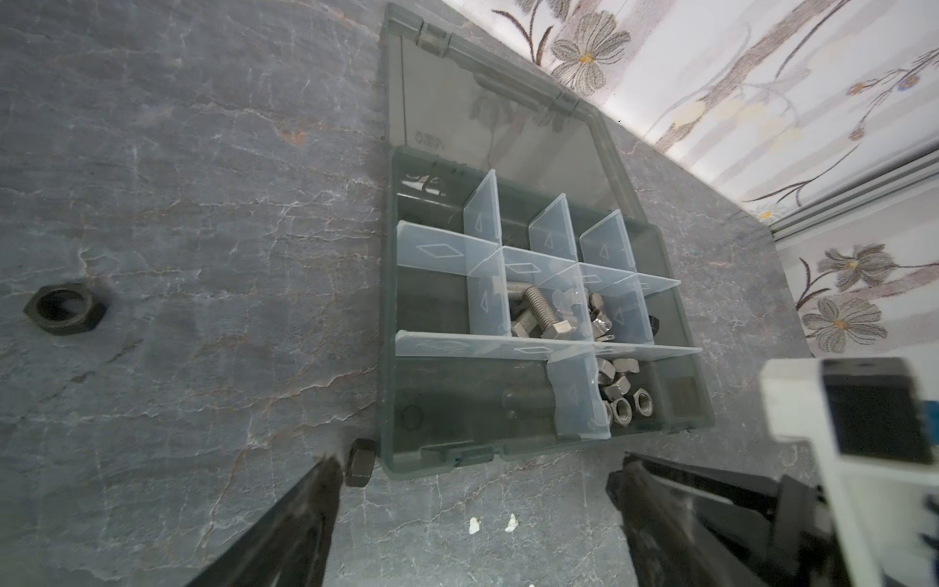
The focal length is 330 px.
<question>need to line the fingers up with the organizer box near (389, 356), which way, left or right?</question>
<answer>left</answer>
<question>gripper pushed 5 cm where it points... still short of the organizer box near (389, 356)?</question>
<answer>yes</answer>
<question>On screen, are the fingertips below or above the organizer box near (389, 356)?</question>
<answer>below</answer>
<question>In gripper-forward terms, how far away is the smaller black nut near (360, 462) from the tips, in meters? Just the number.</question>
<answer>0.061</answer>
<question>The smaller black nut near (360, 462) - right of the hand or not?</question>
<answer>no</answer>
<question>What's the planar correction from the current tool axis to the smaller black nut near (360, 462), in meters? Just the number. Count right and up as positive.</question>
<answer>-0.065, -0.073</answer>
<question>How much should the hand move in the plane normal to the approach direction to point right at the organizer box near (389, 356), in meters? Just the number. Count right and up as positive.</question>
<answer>-0.048, -0.023</answer>
